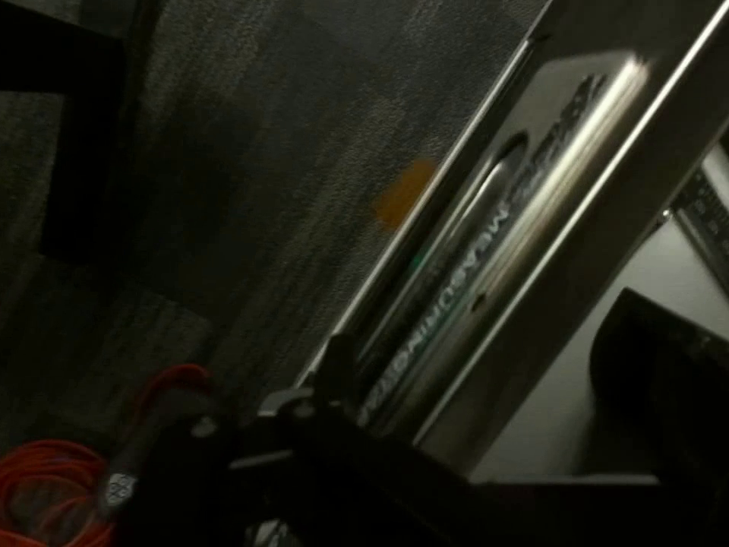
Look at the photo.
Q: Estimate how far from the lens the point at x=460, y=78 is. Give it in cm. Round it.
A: Maybe 98 centimeters.
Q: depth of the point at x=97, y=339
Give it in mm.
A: Around 1056 millimeters.
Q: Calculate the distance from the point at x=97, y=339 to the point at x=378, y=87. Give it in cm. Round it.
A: Looks like 68 centimeters.
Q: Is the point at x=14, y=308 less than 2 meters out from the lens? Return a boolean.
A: True
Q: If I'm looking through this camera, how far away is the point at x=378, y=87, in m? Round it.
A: 0.97 meters or so.
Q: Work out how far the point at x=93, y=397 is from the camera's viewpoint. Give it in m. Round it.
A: Depth: 1.09 meters.
